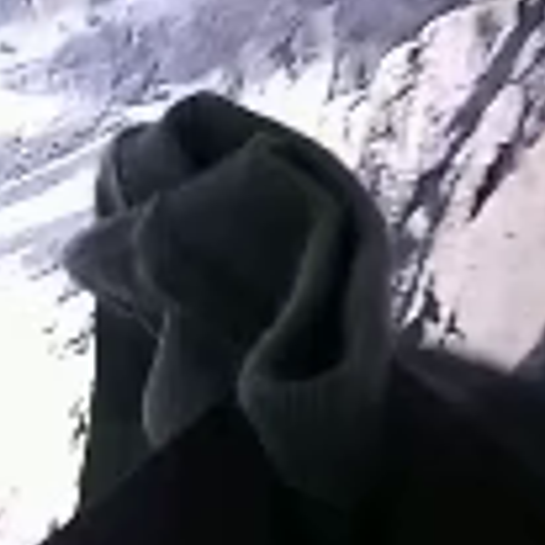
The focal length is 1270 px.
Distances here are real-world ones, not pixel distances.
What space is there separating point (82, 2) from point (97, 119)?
0.034 m

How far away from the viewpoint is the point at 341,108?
0.400 metres

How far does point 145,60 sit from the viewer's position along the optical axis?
0.377 metres

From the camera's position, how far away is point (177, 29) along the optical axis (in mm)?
380

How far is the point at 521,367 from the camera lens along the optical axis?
1.440 feet

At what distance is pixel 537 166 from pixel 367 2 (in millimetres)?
82

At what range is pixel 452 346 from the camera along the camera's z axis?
0.432 metres

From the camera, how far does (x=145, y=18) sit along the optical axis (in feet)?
1.234

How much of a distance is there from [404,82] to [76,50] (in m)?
0.107

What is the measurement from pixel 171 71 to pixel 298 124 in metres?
0.044

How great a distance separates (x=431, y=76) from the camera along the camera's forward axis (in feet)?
1.347

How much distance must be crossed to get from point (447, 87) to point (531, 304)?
3.18 inches

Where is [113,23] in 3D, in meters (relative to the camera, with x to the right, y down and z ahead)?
(-0.047, -0.073, 0.373)

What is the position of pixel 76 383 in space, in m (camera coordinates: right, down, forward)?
(-0.057, 0.032, 0.375)

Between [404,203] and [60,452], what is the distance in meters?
0.132

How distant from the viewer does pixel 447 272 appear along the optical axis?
0.419 m

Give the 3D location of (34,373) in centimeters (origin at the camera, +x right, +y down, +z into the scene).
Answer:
(-6.8, 2.9, 37.0)

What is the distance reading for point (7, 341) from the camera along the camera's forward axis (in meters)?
0.367
